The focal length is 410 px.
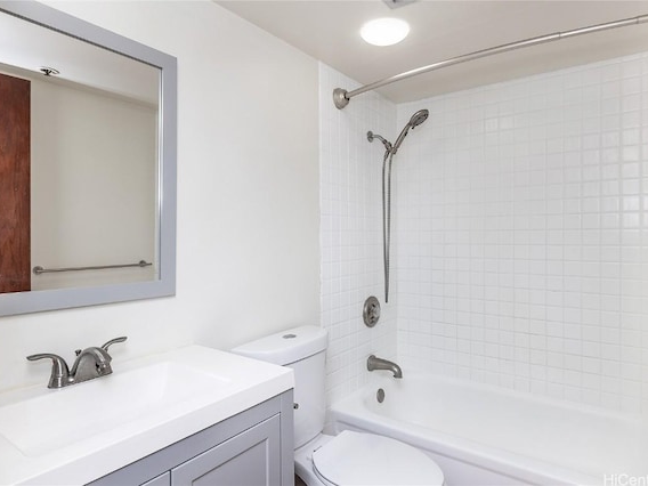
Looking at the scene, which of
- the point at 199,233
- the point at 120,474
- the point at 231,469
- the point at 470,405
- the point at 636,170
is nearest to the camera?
the point at 120,474

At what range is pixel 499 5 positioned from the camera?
61.5 inches

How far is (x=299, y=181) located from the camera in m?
1.96

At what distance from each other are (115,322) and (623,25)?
1.93m

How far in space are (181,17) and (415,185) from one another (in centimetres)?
172

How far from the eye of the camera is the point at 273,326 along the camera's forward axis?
1804 mm

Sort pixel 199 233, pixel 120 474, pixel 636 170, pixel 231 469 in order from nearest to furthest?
pixel 120 474
pixel 231 469
pixel 199 233
pixel 636 170

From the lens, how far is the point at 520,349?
2.31m

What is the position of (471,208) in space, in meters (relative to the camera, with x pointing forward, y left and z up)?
(2.47, -0.91, 0.21)

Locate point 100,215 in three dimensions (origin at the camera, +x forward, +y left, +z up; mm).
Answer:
(1274, 690, 87)

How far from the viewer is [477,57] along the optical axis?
164 centimetres

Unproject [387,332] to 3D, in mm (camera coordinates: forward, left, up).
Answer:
(2645, -414, -584)

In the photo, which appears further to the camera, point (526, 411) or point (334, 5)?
point (526, 411)

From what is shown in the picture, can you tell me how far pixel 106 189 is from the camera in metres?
1.29

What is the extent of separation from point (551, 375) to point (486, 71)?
1.71 meters

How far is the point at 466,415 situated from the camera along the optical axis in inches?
93.6

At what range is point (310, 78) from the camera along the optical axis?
2.03 metres

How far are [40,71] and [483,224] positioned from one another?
2203 mm

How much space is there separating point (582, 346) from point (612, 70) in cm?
143

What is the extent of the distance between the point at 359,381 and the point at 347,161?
1261 mm

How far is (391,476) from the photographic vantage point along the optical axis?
146cm

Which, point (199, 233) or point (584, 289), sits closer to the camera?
point (199, 233)

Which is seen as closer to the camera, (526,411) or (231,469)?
(231,469)
